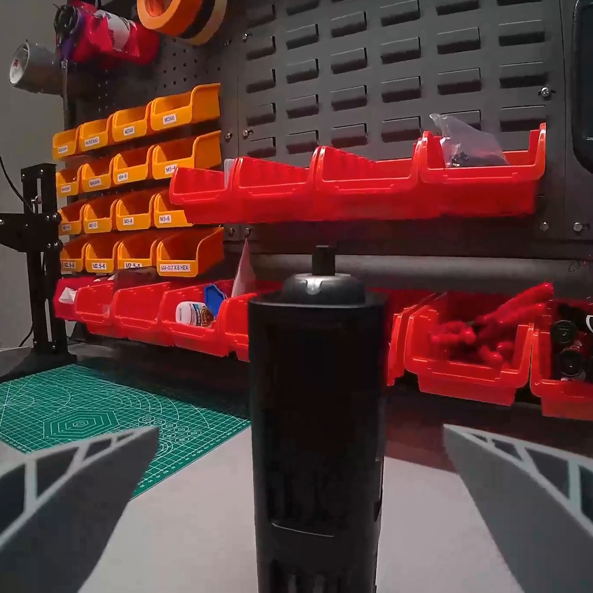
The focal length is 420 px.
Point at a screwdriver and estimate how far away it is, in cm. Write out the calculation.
Location: (314, 487)
Endpoints: (253, 474), (383, 474)
Size in pixels = 383 - 253 = 130 px
Physical size ≈ 5.6 cm
Depth = focal length * physical size / size in pixels = 420 * 5.6 / 130 = 18.1 cm
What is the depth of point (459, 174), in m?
0.35
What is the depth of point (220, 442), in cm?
46.8
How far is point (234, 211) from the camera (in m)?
0.49
